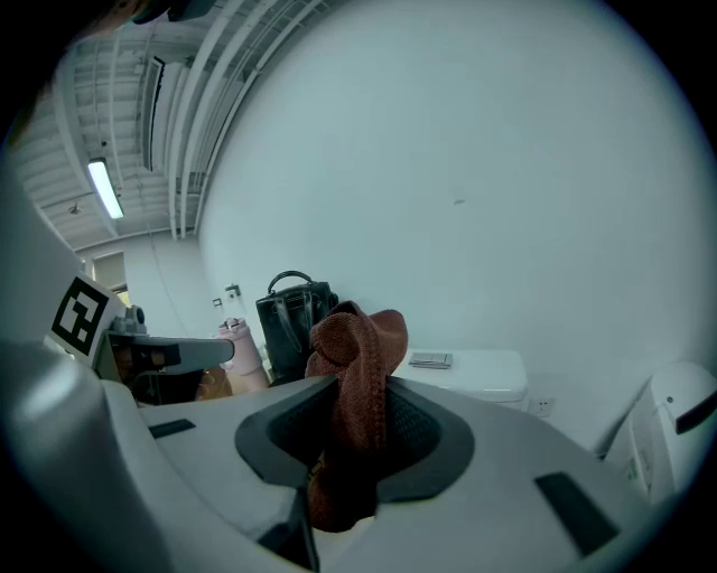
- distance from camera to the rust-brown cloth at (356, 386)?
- Roughly 8.7 cm.
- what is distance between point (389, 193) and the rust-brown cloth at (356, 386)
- Roughly 49.5 cm.
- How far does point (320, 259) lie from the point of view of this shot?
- Roughly 65.6 cm.
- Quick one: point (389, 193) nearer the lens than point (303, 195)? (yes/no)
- Yes.
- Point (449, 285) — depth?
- Roughly 40.5 cm.
